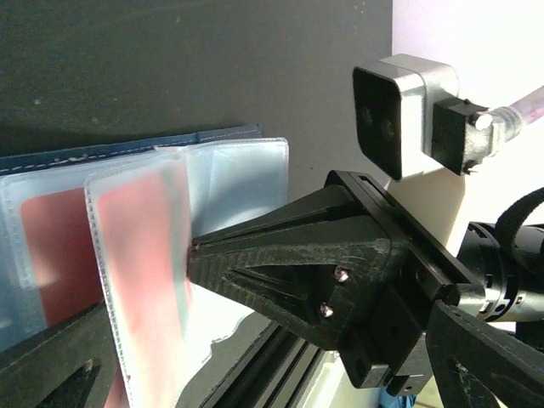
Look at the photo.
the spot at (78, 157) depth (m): 0.104
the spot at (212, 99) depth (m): 0.161
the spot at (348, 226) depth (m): 0.138
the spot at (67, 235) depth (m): 0.091
